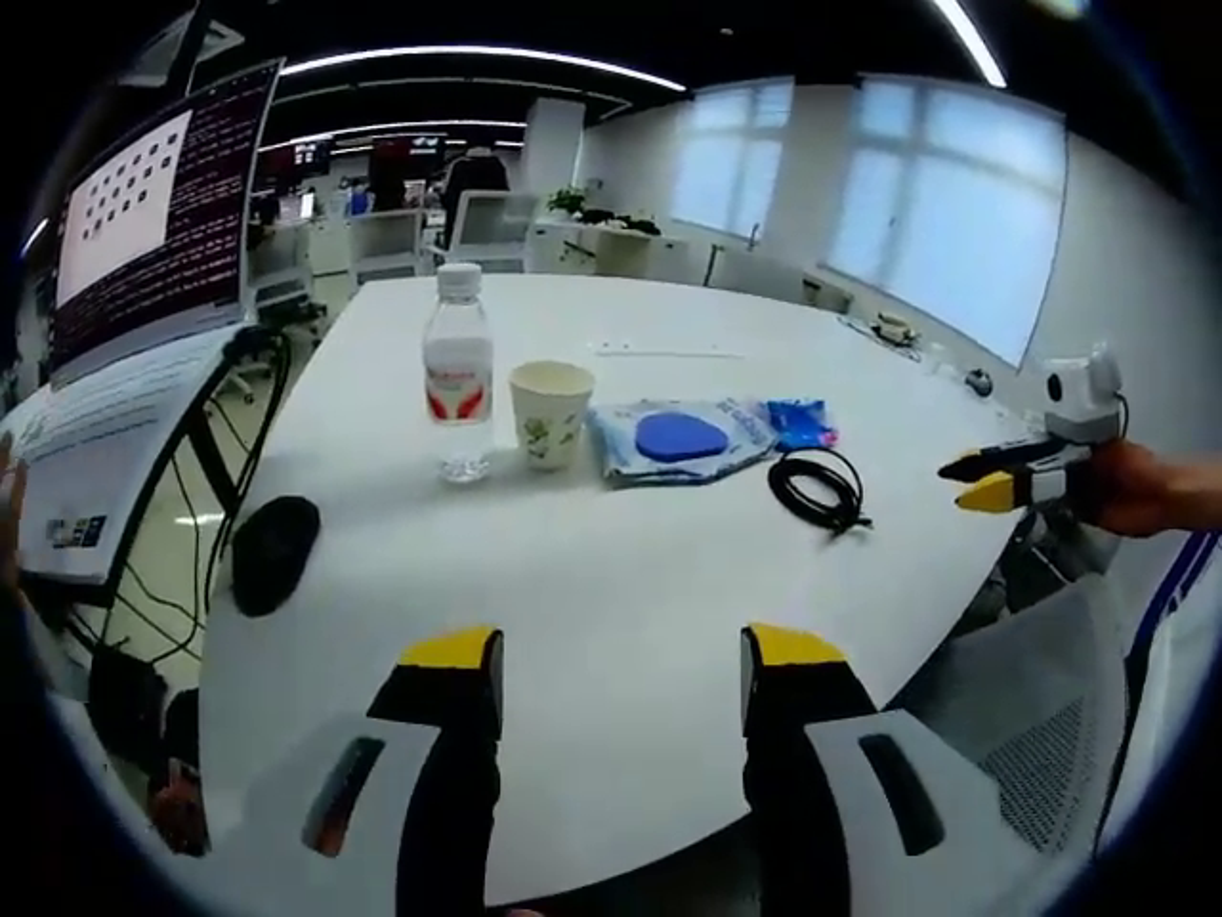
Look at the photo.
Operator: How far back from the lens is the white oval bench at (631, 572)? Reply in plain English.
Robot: About 28.1 cm from the camera.
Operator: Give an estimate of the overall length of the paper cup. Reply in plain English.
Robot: Maybe 9.8 cm.
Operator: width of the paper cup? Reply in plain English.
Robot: Something like 5.9 cm.
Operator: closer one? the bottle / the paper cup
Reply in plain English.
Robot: The bottle sits closer.
